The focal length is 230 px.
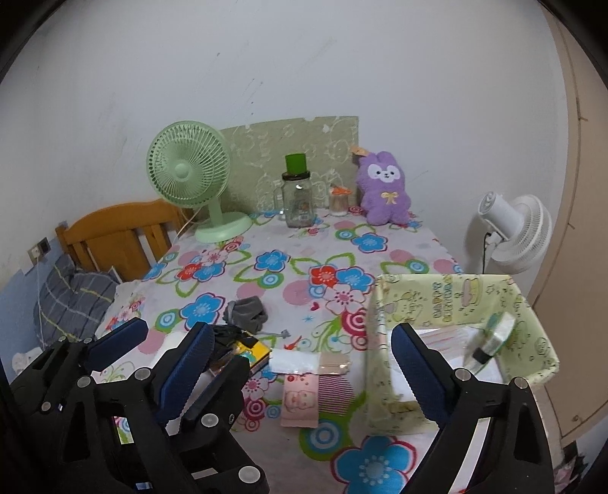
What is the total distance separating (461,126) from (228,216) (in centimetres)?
81.6

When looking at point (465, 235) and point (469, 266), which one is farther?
point (469, 266)

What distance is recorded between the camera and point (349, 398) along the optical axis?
0.23 metres

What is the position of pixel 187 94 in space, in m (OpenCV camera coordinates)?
(-0.358, -0.517, 0.528)

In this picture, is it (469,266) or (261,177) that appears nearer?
(261,177)

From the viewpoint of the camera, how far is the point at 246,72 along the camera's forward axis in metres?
0.50

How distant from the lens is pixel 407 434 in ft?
0.57

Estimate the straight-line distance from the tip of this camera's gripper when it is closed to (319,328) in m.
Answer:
0.21

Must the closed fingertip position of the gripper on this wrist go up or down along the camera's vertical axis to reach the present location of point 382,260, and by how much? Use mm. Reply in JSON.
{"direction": "up", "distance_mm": 37}

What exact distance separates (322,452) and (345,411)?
2.16 inches

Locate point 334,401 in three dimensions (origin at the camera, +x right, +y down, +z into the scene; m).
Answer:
(0.037, 0.159, 0.229)

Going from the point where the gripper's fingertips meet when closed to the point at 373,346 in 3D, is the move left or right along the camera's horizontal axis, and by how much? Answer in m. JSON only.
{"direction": "right", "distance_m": 0.066}

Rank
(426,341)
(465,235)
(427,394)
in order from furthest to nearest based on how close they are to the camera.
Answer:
1. (465,235)
2. (426,341)
3. (427,394)

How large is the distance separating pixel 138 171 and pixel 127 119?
0.21 metres

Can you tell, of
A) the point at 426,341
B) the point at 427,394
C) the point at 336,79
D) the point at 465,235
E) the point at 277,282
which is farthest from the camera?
the point at 465,235

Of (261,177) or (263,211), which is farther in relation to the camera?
(263,211)

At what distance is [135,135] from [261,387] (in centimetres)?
87.0

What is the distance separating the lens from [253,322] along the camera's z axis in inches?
12.21

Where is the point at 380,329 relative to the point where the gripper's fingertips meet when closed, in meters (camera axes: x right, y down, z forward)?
(0.068, 0.024, 0.063)

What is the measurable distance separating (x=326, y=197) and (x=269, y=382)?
581 millimetres

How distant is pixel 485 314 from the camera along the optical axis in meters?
0.25

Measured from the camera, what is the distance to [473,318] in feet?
0.83

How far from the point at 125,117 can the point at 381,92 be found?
0.86 meters

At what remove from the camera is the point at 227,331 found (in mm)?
268

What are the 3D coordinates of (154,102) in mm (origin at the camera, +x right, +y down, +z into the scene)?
(-490, -524, 527)

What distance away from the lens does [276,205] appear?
73.3 centimetres

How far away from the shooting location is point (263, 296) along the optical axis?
0.40 meters
